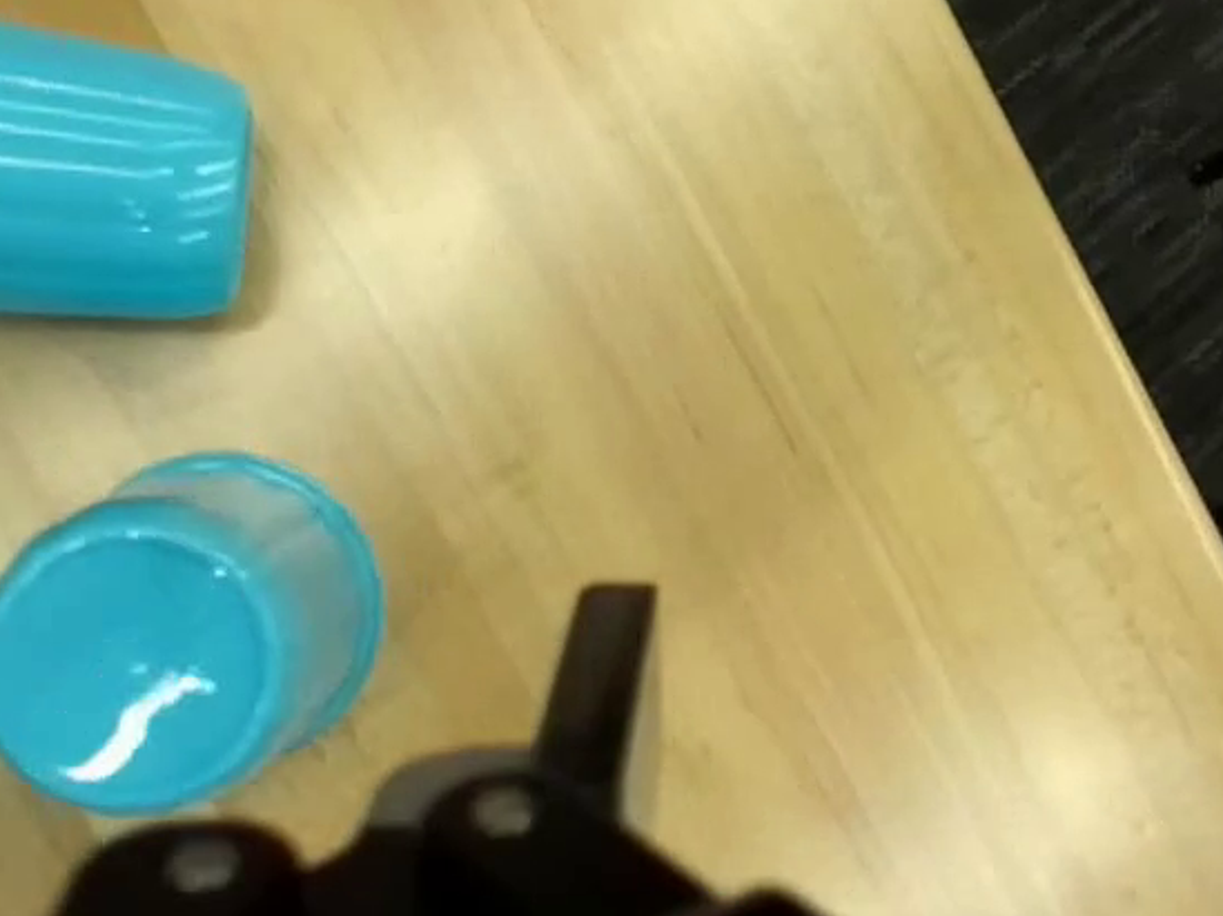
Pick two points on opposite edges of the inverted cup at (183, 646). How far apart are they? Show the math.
Actual size ≈ 5.5 cm
Opposite edges: (95, 504), (260, 772)
Size in the image = √((260 - 95)² + (772 - 504)²) = 315 px
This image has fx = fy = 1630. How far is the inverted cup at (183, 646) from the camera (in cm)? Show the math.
Distance = focal length · actual size / size in the image = 1630 · 5.5 / 315 = 28.5 cm
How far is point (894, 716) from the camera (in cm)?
44.0
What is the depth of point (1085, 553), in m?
0.45
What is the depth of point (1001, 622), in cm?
44.7
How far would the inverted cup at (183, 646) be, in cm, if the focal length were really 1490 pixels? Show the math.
Distance = focal length · actual size / size in the image = 1490 · 5.5 / 315 = 26.0 cm
